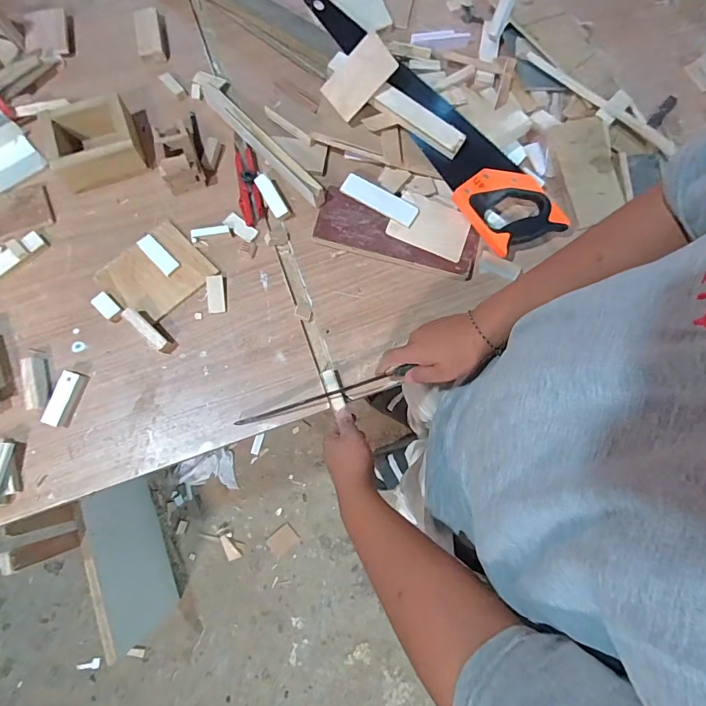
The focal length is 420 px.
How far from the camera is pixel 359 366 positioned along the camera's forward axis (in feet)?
1.961

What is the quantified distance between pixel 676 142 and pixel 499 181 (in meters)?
0.328

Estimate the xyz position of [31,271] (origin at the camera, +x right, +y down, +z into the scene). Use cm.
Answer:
(-47.7, -12.0, 61.8)

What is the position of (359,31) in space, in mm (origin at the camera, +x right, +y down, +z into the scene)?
(10, -493, 639)

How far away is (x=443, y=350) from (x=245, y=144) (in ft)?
1.564

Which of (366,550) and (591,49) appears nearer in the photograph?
(366,550)

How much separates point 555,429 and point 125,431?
535mm

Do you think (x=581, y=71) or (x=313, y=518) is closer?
(x=581, y=71)

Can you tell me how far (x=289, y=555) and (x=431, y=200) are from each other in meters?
1.061

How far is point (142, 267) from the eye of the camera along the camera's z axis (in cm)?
61.7

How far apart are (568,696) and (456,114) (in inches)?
27.02

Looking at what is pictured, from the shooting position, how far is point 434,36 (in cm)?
71.7

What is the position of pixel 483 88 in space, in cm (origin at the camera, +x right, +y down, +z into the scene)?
(22.4, -45.2, 71.3)

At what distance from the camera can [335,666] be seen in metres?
1.167

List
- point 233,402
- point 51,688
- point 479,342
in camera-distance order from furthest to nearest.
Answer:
point 51,688, point 233,402, point 479,342

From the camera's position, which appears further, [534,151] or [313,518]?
[313,518]

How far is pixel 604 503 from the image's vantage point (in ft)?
0.705

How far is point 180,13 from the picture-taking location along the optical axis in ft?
2.435

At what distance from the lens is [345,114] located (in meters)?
0.635

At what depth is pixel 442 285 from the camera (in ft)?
2.062

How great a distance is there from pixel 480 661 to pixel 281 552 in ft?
3.431

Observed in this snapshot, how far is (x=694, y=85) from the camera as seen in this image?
2.403ft

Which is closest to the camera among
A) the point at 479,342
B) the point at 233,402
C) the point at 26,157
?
the point at 479,342
